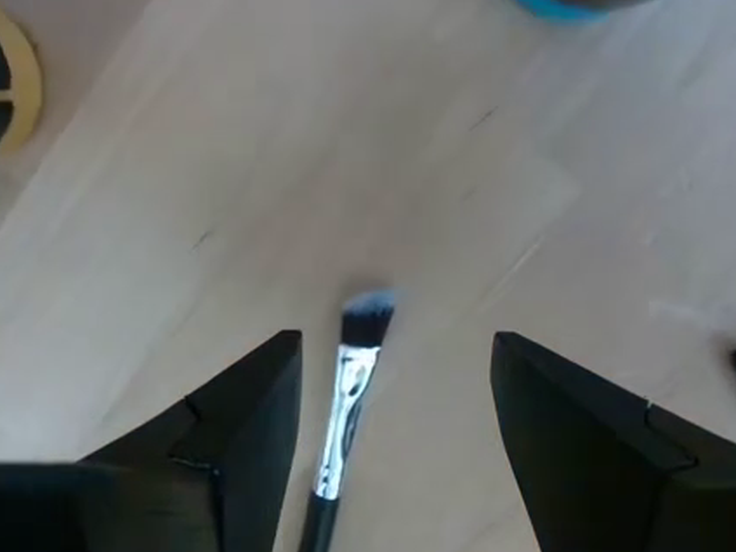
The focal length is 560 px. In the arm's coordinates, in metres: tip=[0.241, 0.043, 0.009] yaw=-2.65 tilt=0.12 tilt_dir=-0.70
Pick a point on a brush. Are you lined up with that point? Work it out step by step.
Brush: at (348, 394)
Going straight down, the gripper lands at: (392, 319)
Error right in the image ≈ -0.010 m
Error up in the image ≈ -0.019 m
Image right, in the arm's axes = (cos(yaw), sin(yaw)) = (cos(-2.65), sin(-2.65)) = (-0.882, -0.472)
Image up, in the arm's axes = (-sin(yaw), cos(yaw)) = (0.472, -0.882)
Move = error right × image right + error up × image up = -0.010 × (-0.882, -0.472) + (-0.019) × (0.472, -0.882) = (0.000, 0.021) m
Goal = tip + move = (0.241, 0.043) + (0.000, 0.021) = (0.241, 0.064) m
Length of the move = √(0.000² + 0.021²) = 0.021 m
Lined up (within 0.02 m)? 0.021 ≥ 0.02, so no
